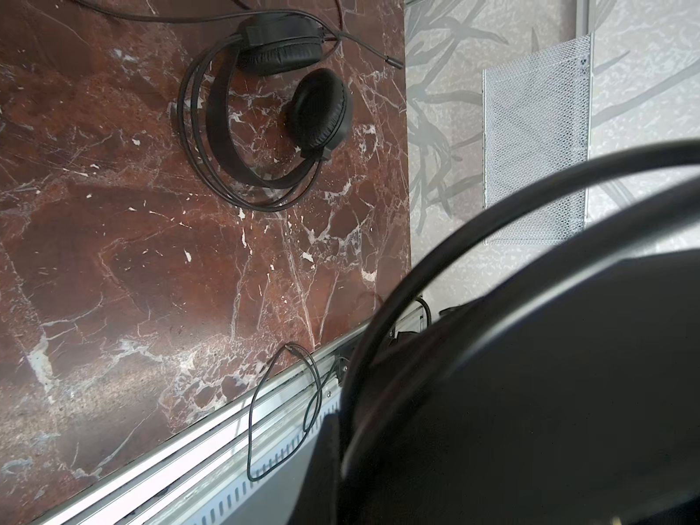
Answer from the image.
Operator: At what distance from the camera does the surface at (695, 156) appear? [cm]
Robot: The depth is 6.2 centimetres.
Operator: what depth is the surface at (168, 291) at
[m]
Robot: About 0.313 metres from the camera.
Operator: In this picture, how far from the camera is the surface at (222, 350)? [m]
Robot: The depth is 0.365 metres.
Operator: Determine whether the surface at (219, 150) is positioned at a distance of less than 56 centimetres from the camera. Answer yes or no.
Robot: yes
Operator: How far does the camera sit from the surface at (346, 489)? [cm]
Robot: About 6.1 centimetres from the camera.
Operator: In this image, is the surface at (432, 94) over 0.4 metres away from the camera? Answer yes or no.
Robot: yes
